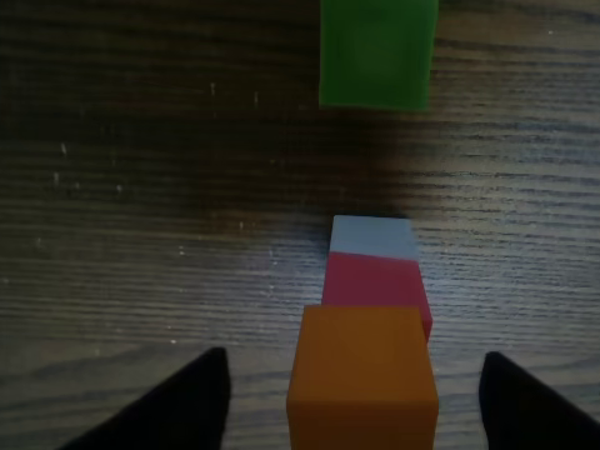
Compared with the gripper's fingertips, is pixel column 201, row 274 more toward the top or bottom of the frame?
top
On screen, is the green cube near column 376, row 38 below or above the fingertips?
above
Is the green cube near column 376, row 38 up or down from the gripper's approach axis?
up
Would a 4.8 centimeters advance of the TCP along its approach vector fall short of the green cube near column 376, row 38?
no
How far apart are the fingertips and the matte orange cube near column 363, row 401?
28 millimeters
